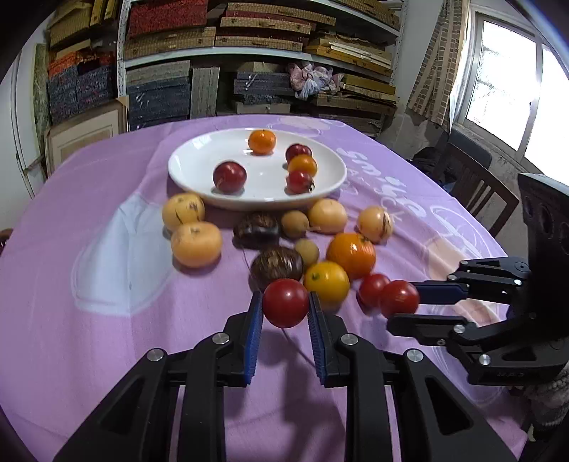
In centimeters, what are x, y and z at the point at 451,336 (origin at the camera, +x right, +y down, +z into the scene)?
(9.7, 5.5, 9.1)

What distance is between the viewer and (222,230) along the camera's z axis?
226 mm

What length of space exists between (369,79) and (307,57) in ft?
1.785

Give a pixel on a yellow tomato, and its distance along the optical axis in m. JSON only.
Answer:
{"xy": [326, 283], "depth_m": 0.153}

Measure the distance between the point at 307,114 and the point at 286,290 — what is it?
60.07 inches

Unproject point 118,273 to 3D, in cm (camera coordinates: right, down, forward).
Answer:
(-15.7, 2.9, 15.9)

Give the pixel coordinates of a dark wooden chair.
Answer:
(477,185)

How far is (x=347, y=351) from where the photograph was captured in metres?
0.072

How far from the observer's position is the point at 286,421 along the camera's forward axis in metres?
0.107

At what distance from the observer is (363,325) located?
165 millimetres

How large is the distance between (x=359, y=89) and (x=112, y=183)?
154.4 centimetres

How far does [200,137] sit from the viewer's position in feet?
1.075

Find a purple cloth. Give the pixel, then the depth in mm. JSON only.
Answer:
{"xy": [106, 320], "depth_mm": 123}

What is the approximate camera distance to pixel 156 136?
43.4cm

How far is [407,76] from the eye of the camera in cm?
115.3

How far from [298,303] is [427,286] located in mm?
100

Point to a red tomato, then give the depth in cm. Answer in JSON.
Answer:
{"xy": [285, 307], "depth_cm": 10.7}

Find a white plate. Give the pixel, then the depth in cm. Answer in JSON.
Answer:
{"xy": [199, 160], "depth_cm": 31.0}

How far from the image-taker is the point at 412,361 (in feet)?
0.200

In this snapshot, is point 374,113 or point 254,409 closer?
point 254,409

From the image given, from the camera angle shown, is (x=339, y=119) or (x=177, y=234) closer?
(x=177, y=234)

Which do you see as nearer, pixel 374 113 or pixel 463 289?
pixel 463 289
